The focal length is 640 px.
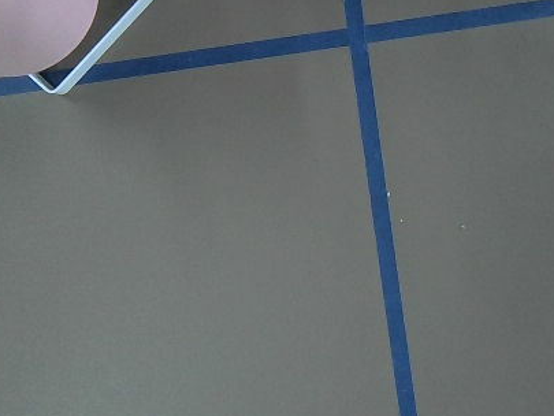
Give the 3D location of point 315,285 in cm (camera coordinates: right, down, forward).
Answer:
(2.2, 4.4, 36.5)

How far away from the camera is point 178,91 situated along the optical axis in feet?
1.18

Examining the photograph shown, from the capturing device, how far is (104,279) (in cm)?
37.3

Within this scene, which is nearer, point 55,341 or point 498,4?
point 498,4

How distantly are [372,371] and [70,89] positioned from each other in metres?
0.23

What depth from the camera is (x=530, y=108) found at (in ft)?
1.13

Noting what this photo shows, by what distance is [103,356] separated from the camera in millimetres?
378

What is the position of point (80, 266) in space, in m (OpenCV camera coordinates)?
(-0.112, 0.033, 0.373)

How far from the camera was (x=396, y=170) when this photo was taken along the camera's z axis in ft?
1.16

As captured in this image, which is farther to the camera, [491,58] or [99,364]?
[99,364]

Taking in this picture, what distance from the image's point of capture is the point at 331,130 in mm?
355

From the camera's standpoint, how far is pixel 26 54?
0.922 feet

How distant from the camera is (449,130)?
1.149 feet

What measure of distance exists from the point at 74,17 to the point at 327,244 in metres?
0.18

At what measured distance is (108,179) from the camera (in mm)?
367

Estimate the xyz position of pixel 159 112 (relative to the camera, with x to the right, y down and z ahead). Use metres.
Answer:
(-0.066, -0.054, 0.360)

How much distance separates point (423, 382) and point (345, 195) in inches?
4.61

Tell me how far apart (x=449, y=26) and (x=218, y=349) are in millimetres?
225

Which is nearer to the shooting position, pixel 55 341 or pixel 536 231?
pixel 536 231

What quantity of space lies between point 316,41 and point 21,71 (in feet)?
0.50

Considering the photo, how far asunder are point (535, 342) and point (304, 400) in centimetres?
13.6
